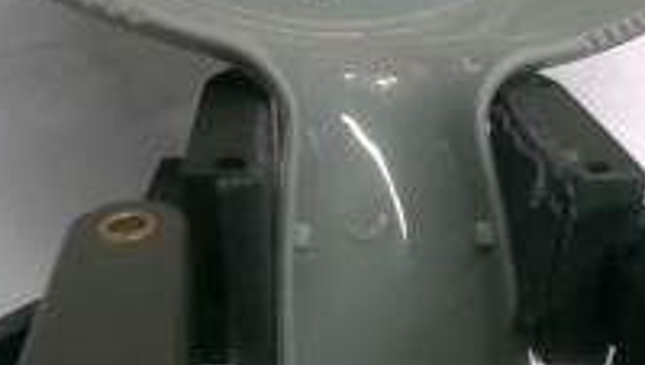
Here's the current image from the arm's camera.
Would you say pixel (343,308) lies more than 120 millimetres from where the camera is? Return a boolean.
False

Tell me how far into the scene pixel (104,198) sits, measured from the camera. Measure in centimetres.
14.6 centimetres

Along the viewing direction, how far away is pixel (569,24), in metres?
0.103 metres

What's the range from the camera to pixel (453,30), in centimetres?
11.5 centimetres

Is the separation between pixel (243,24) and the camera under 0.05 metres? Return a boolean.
False

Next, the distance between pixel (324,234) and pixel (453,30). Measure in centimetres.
4.6 centimetres

